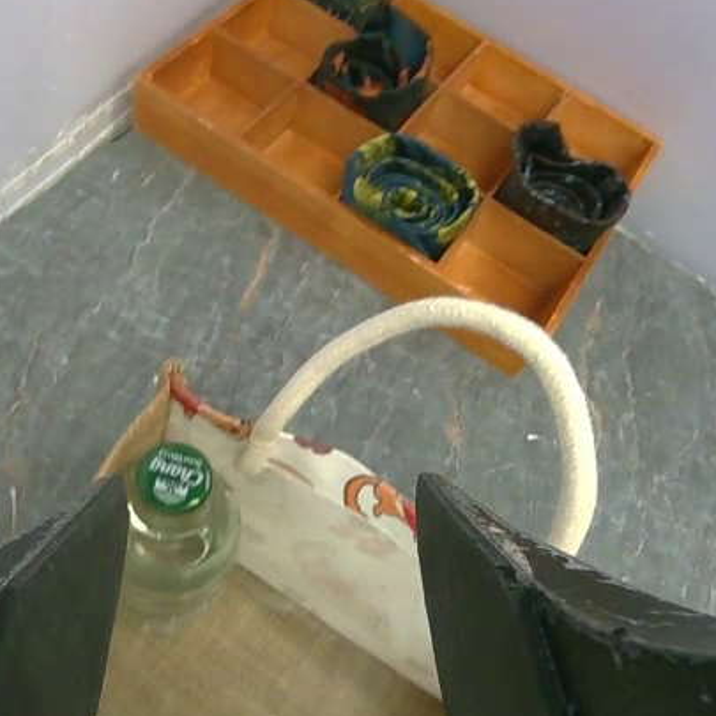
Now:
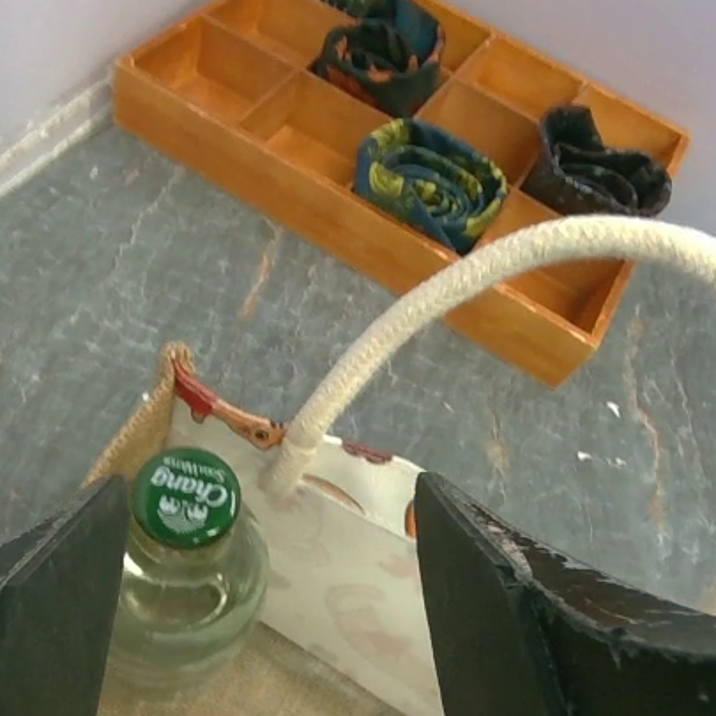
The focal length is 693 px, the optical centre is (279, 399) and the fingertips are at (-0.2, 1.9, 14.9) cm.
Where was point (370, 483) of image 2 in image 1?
[317, 468]
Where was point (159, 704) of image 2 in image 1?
[160, 627]
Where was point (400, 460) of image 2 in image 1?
[338, 452]
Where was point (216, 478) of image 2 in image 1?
[196, 465]
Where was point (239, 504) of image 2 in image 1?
[212, 483]
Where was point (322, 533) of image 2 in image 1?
[286, 501]
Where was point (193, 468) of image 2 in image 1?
[179, 457]
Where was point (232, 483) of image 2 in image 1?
[207, 468]
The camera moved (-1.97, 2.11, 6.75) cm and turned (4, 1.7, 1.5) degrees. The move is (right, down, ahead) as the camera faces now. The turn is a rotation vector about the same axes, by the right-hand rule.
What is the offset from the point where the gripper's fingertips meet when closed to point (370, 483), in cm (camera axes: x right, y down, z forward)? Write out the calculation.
In image 1: (317, 468)
Lens distortion: small
Without the rotation = (317, 468) rotated by (-4, -1.7, -1.5) degrees = (299, 516)
Parallax in x = 299 − 370 = -71 px
Pixels from centre = 299 − 279 = 20 px
Depth = (focal length × move right − pixels from centre × move ahead) / parallax = (693 × (-1.97) − 20 × 6.75) / (-71) = (-1365.21 − 135) / (-71) = -1500.21 / (-71) = 21.1 cm
Right of the camera = (x − centre x) × depth / focal length = (370 − 279) × 21.1 / 693 = 2.8 cm
Down from the camera = (y − centre y) × depth / focal length = (483 − 399) × 21.1 / 693 = 2.6 cm
From the fingertips = (right, down, depth) − fingertips = (2.8, 2.6, 21.1) − (-0.2, 1.9, 14.9) = (3.0, 0.7, 6.2) cm
Would the fingertips close on that exact spot? no
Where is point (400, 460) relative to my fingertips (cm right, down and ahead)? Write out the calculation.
In image 1: (338, 452)
Lens distortion: small
Without the rotation = (338, 452) rotated by (-4, -1.7, -1.5) degrees = (320, 500)
Parallax in x = 320 − 400 = -80 px
Pixels from centre = 320 − 279 = 41 px
Depth = (focal length × move right − pixels from centre × move ahead) / parallax = (693 × (-1.97) − 41 × 6.75) / (-80) = (-1365.21 − 276.75) / (-80) = -1641.96 / (-80) = 20.5 cm
Right of the camera = (x − centre x) × depth / focal length = (400 − 279) × 20.5 / 693 = 3.6 cm
Down from the camera = (y − centre y) × depth / focal length = (460 − 399) × 20.5 / 693 = 1.8 cm
From the fingertips = (right, down, depth) − fingertips = (3.6, 1.8, 20.5) − (-0.2, 1.9, 14.9) = (3.8, -0.1, 5.6) cm
Would the fingertips close on that exact spot? no
